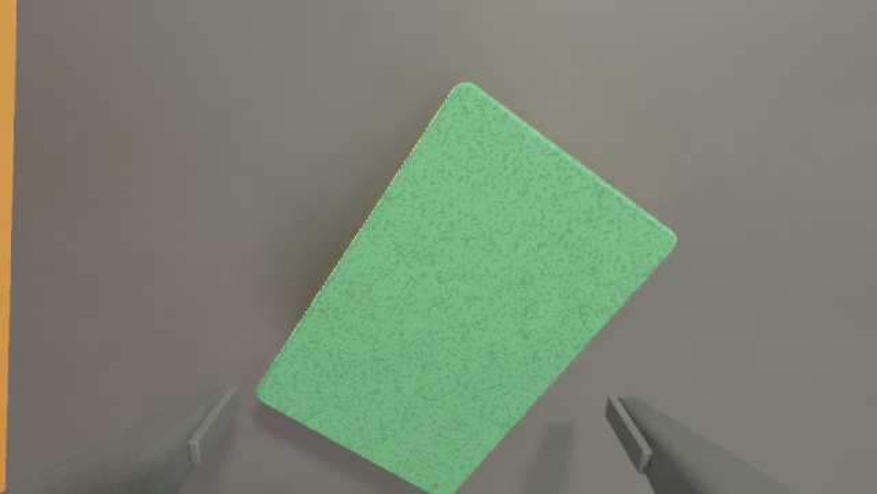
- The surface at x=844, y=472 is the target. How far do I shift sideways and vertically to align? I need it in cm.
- 14.9 cm right and 4.6 cm down, roughly.
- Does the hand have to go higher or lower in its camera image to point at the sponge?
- Go up.
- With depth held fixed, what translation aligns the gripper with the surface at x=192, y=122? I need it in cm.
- 6.4 cm left and 7.4 cm up.
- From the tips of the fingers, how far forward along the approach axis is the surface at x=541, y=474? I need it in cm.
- Something like 2.6 cm.
